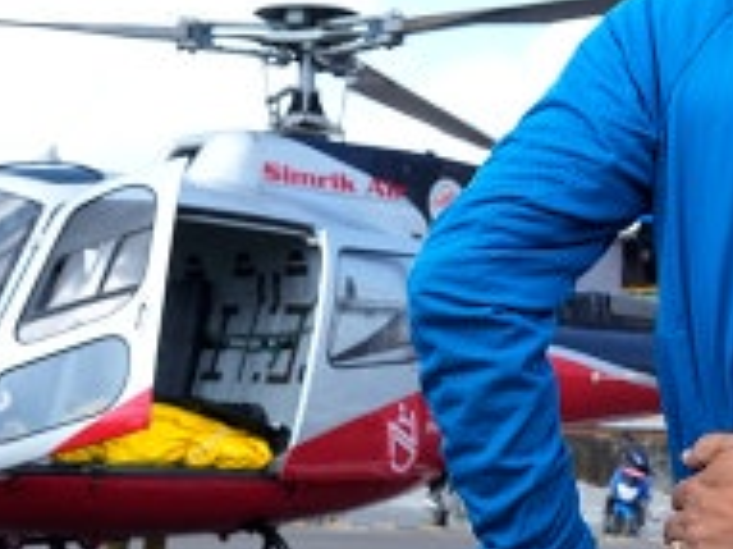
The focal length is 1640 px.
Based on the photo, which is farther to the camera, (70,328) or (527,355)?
(70,328)

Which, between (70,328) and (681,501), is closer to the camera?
(681,501)

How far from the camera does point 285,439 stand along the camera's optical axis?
25.3ft

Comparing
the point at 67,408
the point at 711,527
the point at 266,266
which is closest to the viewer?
the point at 711,527

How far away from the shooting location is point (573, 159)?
1.54 meters

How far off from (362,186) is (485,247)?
6958 millimetres

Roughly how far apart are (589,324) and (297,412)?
220 centimetres

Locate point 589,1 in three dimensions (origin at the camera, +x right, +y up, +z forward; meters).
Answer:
(1.06, 1.29, 7.67)

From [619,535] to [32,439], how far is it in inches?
424

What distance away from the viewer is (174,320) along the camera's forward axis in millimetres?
9161

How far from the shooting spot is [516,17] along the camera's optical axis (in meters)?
8.23

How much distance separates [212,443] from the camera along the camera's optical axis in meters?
7.54

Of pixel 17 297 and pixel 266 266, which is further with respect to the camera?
pixel 266 266

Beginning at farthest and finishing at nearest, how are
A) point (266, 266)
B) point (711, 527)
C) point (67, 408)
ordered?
point (266, 266), point (67, 408), point (711, 527)

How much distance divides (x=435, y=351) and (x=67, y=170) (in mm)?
6040

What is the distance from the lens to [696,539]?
4.88 feet

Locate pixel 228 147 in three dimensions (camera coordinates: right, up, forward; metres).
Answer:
(-0.65, 0.61, 7.88)

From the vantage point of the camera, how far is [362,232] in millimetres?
8031

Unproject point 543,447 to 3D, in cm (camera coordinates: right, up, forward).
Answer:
(16, -16, 152)

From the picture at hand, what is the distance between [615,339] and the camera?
919 centimetres

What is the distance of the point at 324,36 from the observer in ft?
28.3

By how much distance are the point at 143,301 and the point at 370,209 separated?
5.57 ft

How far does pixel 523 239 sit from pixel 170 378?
7.72 m
